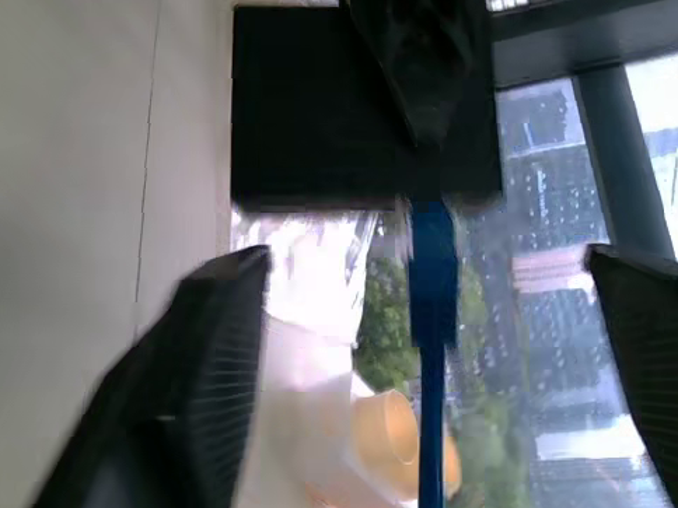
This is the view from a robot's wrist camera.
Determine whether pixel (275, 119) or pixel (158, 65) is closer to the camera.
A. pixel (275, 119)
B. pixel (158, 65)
A

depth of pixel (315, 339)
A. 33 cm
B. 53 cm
B

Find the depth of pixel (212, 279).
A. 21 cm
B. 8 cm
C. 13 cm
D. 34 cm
B

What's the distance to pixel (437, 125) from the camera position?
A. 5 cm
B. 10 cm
B

